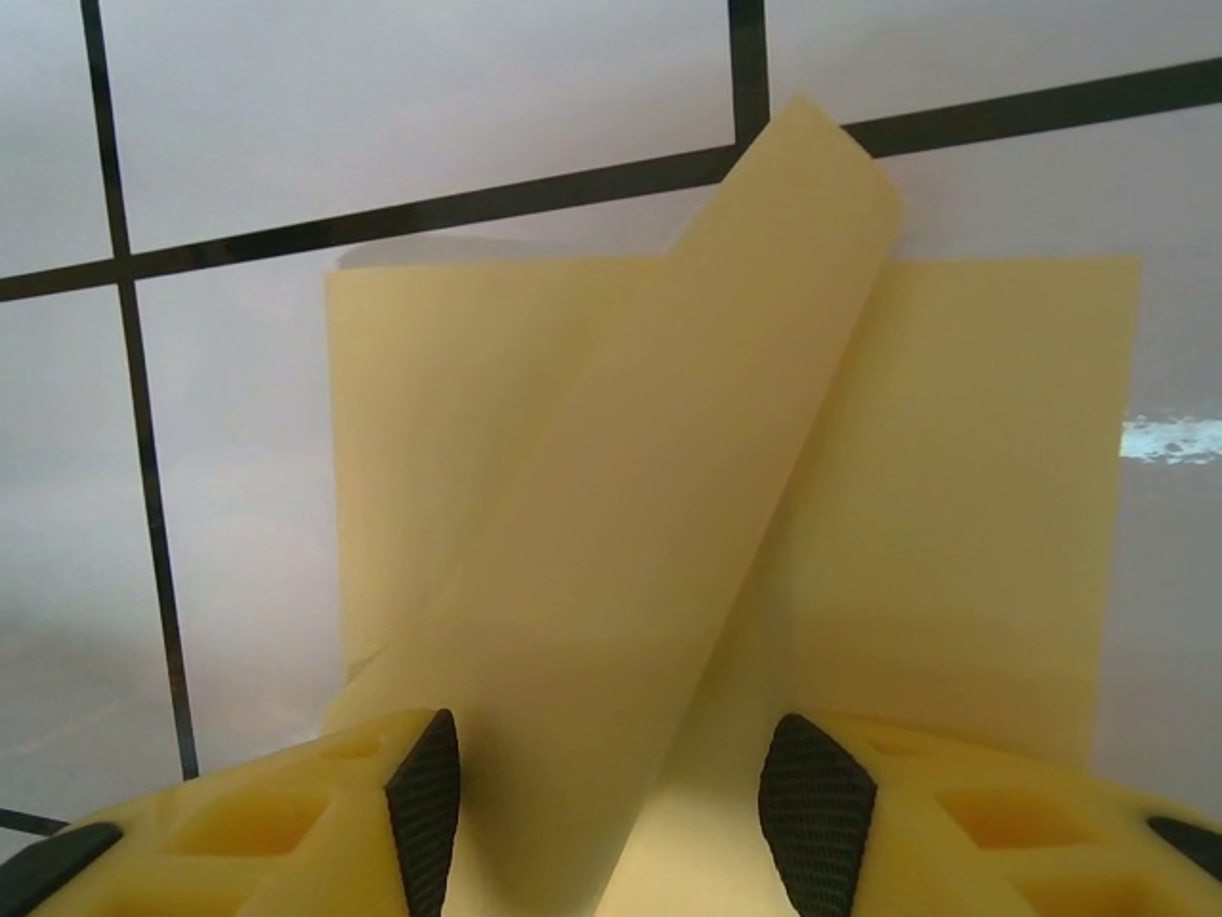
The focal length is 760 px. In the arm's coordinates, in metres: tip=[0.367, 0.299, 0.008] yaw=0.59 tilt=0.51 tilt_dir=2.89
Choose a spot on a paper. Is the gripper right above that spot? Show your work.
Paper: at (566, 640)
Spot straight below the gripper: (639, 729)
Error right in the picture ≈ -0.009 m
Error up in the picture ≈ 0.011 m
Picture right, in the arm's axes = (cos(yaw), sin(yaw)) = (cos(0.59), sin(0.59)) = (0.831, 0.556)
Picture up, in the arm's axes = (-sin(yaw), cos(yaw)) = (-0.556, 0.831)
Move = error right · picture right + error up · picture up = -0.009 · (0.831, 0.556) + 0.011 · (-0.556, 0.831) = (-0.014, 0.004) m
Goal = tip + move = (0.367, 0.299) + (-0.014, 0.004) = (0.353, 0.303) m
Length of the move = √((-0.014)² + 0.004²) = 0.015 m
Lined up (within 0.02 m)? 0.015 < 0.02, so yes
